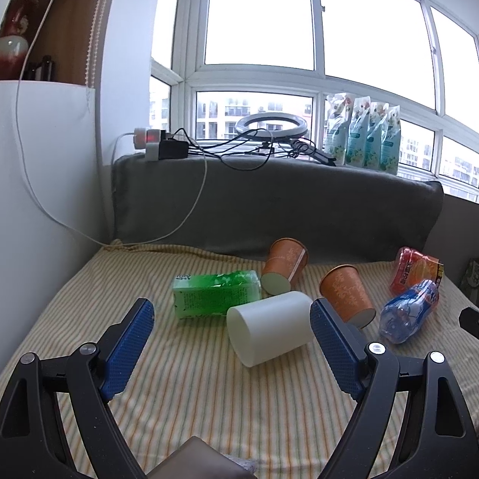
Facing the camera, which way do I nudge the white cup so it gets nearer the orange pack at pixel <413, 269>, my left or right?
Left

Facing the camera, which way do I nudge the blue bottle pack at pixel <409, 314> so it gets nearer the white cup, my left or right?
Right

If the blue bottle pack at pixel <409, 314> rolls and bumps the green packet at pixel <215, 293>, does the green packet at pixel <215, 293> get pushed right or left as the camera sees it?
Left

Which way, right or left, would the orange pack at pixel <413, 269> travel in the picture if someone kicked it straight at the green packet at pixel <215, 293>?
Left

